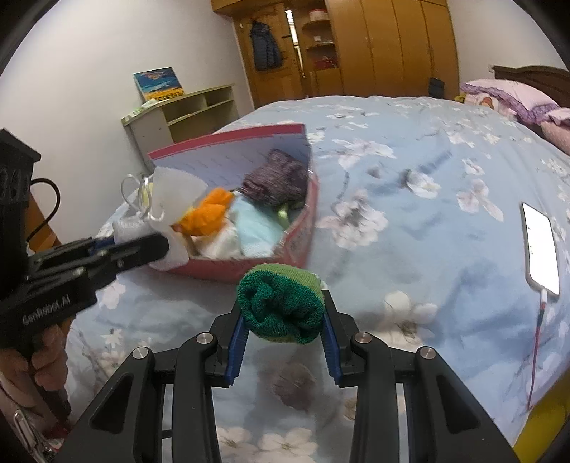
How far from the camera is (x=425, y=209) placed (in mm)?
221

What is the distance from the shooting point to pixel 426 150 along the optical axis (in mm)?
350

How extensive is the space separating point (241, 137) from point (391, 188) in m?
0.201

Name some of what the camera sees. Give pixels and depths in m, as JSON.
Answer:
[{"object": "sock", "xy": [282, 304], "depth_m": 0.096}]

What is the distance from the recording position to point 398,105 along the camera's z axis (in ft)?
2.660

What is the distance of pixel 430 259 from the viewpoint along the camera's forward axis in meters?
0.175

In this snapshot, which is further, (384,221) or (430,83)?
(430,83)

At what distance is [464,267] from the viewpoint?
15.8 cm

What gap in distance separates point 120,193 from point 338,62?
9.088 feet

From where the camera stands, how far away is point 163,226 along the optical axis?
136 mm

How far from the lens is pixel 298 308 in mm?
96

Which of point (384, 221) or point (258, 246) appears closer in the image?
point (258, 246)

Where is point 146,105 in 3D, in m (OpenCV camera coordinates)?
(-1.002, -0.932, 1.178)

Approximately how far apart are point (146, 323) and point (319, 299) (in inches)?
8.36

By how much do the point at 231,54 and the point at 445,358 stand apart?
11.858 ft

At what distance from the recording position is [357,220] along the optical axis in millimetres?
223

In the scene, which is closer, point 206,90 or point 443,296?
point 443,296

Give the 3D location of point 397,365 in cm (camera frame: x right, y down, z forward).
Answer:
(4.1, 4.8, 6.1)
